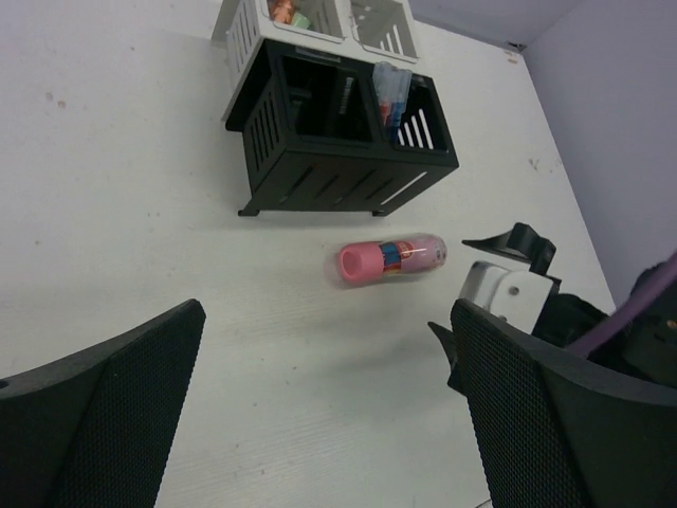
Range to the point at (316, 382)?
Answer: Somewhere near 40.5 cm.
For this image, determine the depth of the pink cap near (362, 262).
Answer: About 42.7 cm from the camera.
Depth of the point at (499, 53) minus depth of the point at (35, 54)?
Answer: The gap is 42.3 cm.
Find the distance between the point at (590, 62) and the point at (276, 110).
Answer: My estimate is 72.8 cm.
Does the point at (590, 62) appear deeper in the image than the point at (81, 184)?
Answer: yes
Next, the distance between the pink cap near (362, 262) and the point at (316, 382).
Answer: Around 12.8 cm, point to point.
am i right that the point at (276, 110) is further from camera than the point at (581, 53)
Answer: no
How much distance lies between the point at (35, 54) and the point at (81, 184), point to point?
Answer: It comes to 13.1 cm.
